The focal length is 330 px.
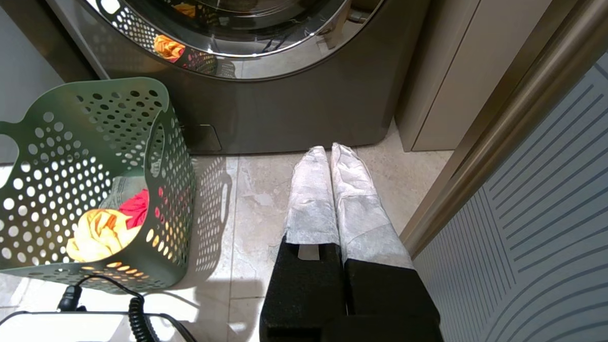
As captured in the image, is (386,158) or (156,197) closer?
(156,197)

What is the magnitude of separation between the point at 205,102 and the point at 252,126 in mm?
137

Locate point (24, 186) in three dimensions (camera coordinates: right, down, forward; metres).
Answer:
(-0.551, 0.032, 0.640)

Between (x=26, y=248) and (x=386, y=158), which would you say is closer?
(x=26, y=248)

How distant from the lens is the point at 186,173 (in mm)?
810

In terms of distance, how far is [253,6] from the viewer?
58.9 cm

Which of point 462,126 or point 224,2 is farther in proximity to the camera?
point 462,126

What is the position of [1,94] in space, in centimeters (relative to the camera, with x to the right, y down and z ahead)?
(-69.7, -17.7, 74.5)

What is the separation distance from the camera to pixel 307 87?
75.1 centimetres

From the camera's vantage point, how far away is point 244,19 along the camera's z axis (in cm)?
61.1

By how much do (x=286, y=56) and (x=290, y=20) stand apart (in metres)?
0.068

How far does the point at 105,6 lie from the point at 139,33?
0.064m

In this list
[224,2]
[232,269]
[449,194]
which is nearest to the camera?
[449,194]

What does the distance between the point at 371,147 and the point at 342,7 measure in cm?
47.4

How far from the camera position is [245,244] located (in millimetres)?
831

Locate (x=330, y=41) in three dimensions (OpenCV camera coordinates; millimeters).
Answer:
(51, -252, 637)

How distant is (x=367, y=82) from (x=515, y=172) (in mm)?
532

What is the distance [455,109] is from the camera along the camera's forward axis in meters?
0.813

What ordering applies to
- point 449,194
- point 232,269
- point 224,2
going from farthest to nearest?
point 232,269
point 224,2
point 449,194

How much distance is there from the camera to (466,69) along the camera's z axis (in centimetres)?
69.7

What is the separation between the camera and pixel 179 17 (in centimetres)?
59.2

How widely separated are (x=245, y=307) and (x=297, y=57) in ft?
1.825

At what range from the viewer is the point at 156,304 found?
0.746 metres
